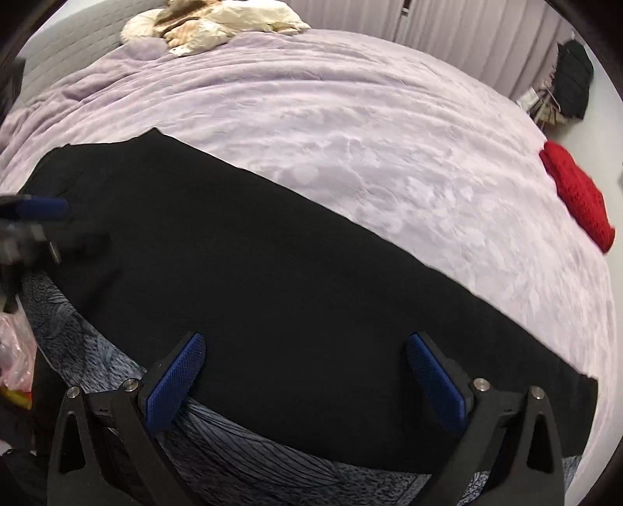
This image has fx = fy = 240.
distance between the black pants @ (272, 272) and the lilac blanket @ (350, 129)	0.184 meters.
shallower of the lilac blanket @ (350, 129) and the black pants @ (272, 272)	The black pants.
Euclidean distance the point at (430, 159) to the point at (361, 176)	0.097 meters.
sensor-to-point at (361, 176) distance	0.186 meters.
camera depth of the point at (292, 236)	0.144 meters.
